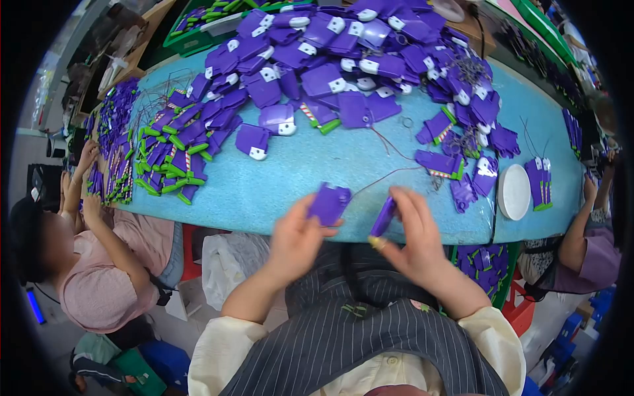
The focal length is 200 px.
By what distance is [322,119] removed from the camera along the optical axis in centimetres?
30.0

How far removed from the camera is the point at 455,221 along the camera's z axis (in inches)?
11.61

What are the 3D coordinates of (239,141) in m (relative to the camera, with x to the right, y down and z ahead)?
(-0.134, -0.100, 0.310)

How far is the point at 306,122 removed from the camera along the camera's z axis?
31.2cm

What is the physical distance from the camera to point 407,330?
196 mm

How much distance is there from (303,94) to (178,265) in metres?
0.712

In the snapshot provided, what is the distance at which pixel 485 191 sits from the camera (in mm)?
278

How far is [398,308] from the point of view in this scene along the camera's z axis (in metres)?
0.226

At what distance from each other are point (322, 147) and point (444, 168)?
20.6cm

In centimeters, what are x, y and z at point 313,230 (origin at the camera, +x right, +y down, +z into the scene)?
(-0.8, 3.7, 25.8)

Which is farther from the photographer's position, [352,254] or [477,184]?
[352,254]

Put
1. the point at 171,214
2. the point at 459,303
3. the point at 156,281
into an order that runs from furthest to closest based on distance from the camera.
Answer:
the point at 156,281 > the point at 171,214 > the point at 459,303

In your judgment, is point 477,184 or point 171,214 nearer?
point 477,184

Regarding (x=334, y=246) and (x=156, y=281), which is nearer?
(x=334, y=246)

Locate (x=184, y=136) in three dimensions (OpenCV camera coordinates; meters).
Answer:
(-0.230, -0.110, 0.277)

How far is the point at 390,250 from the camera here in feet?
0.820

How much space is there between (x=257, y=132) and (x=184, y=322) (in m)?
1.439

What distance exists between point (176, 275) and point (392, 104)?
2.788ft

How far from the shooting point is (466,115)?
26.1 centimetres

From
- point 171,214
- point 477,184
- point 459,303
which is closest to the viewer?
point 459,303

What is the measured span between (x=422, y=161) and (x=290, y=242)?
0.774 feet

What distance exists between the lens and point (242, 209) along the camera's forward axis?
32.9cm

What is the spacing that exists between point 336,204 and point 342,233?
5.5 centimetres
